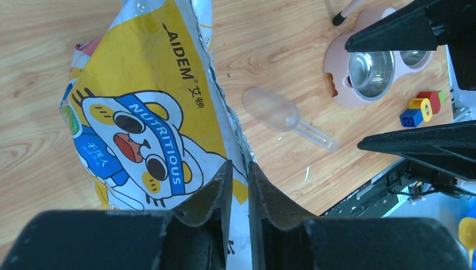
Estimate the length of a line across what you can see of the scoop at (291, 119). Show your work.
Physical size ≈ 4.9 cm
Edge pixels: (286, 131), (297, 107)
Apparent size = √((297 − 286)² + (131 − 107)²) = 26 px
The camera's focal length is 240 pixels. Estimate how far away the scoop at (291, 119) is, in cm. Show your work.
Distance = focal length × physical size / apparent size = 240 × 4.9 / 26 = 45.2 cm
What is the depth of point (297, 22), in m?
0.465
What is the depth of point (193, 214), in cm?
7.3
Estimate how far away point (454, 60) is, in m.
0.172
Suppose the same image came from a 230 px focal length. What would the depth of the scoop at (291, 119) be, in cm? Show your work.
Distance = focal length × physical size / apparent size = 230 × 4.9 / 26 = 43.3 cm
